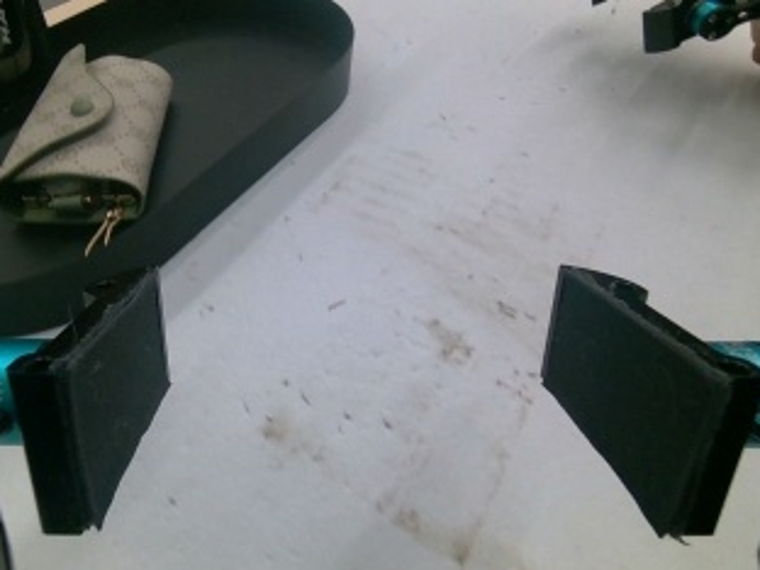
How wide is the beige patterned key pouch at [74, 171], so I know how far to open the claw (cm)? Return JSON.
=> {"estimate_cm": 5.8}
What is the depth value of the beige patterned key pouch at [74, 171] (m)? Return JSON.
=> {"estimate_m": 0.222}
